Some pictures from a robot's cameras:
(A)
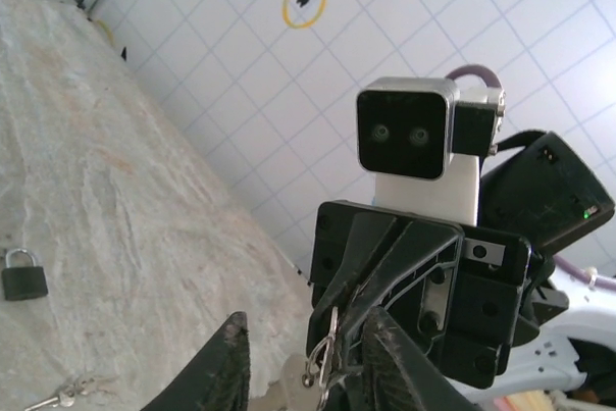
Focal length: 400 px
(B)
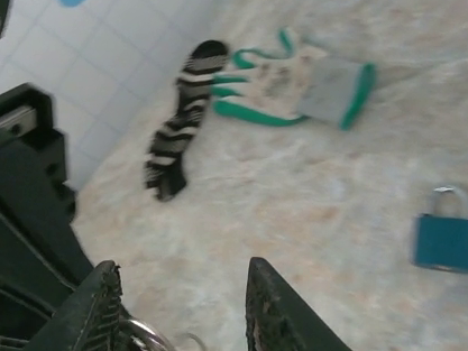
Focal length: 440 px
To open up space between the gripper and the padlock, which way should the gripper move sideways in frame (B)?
Left.
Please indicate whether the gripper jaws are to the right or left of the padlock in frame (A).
Right.
